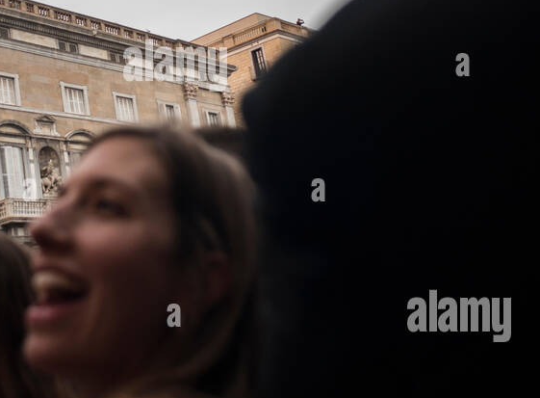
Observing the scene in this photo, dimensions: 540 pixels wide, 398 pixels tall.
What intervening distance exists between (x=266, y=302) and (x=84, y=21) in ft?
64.2

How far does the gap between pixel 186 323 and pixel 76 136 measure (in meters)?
18.8

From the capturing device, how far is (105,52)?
1962 centimetres

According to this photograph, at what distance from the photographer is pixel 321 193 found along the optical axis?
1.23 m

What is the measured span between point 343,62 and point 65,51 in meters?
19.3

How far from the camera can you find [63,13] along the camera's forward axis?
1938 centimetres

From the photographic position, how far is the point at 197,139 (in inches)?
64.6

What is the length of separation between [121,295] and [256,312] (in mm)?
279

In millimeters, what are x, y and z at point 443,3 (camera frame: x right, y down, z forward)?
(274, -312, 1181)

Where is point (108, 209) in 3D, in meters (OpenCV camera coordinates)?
(-0.34, 0.02, 1.52)

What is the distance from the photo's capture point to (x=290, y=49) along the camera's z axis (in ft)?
4.14

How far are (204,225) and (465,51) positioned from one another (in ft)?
2.13

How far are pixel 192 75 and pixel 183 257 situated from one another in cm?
1637

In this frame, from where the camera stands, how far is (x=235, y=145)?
1837mm

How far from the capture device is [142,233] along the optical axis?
4.89 ft

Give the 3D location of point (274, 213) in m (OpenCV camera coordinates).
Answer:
(0.01, 0.02, 1.30)

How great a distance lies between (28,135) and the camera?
63.8 feet

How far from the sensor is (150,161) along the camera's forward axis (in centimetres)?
156
